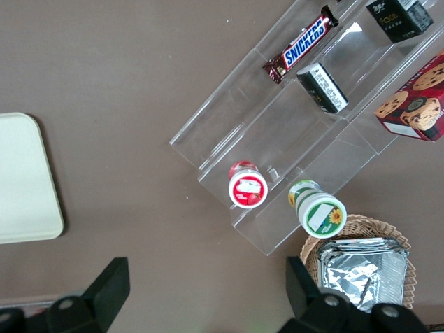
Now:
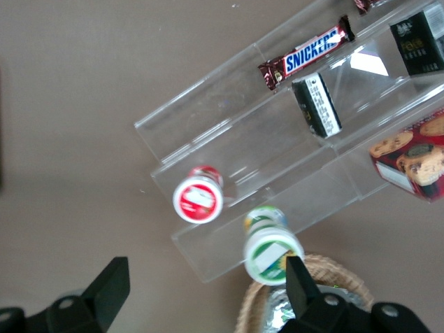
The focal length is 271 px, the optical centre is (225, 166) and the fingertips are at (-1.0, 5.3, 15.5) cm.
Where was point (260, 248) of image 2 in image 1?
[312, 211]
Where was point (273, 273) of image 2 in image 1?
[327, 227]
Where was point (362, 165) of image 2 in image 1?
[372, 126]
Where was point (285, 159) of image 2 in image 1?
[306, 138]
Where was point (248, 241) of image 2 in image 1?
[299, 209]
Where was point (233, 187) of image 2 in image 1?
[267, 174]
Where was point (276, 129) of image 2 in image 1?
[292, 115]
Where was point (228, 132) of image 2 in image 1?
[252, 128]
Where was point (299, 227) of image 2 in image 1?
[333, 190]
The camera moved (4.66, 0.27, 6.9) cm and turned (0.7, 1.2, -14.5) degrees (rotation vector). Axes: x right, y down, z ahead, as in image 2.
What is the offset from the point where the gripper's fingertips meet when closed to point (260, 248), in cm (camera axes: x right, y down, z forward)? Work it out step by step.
Same point in image 1: (312, 211)
Lens distortion: small
With the camera's turn undone = (312, 211) rotated by (-0.7, -1.2, 14.5) degrees = (292, 234)
Disparity in x = 292 - 260 = 32 px
Pixels from centre = 292 - 225 = 67 px
Depth = (focal length · move right - pixels from centre · move ahead) / disparity = (271 · 4.66 - 67 · 6.9) / 32 = (1262.86 - 462.3) / 32 = 800.56 / 32 = 25.0 cm
Right of the camera = (x - centre x) · depth / focal length = (260 - 225) · 25.0 / 271 = 3.2 cm
Down from the camera = (y - centre y) · depth / focal length = (248 - 166) · 25.0 / 271 = 7.6 cm
Offset = (right, down, depth) - fingertips = (3.2, 7.6, 25.0) - (-1.0, 5.3, 15.5) = (4.2, 2.3, 9.5) cm
Between the fingers? no
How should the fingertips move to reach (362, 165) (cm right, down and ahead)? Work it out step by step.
Same point in image 1: (372, 126)
Lens distortion: small
With the camera's turn undone = (372, 126) rotated by (-0.7, -1.2, 14.5) degrees = (369, 167)
Disparity in x = 369 - 362 = 7 px, too small to triangulate
Depth ≈ 32.3 cm
Right of the camera ≈ 16.5 cm
Down from the camera ≈ -0.1 cm
Offset = (right, down, depth) - fingertips = (16.5, -0.1, 32.3) - (-1.0, 5.3, 15.5) = (17.5, -5.4, 16.8) cm
Between the fingers? no
